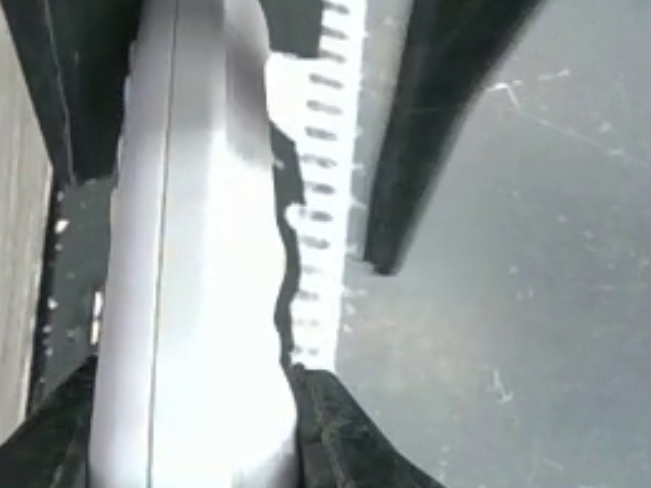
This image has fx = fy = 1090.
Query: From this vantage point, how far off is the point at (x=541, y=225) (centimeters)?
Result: Approximately 52.5 cm.
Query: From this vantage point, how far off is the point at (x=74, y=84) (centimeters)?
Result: Approximately 15.6 cm.
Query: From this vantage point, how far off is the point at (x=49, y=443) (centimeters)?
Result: Approximately 10.5 cm.
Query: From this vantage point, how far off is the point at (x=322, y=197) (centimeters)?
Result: Approximately 44.9 cm.
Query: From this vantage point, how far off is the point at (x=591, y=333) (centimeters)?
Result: Approximately 54.5 cm.
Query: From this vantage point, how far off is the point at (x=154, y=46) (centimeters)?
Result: Approximately 15.7 cm.
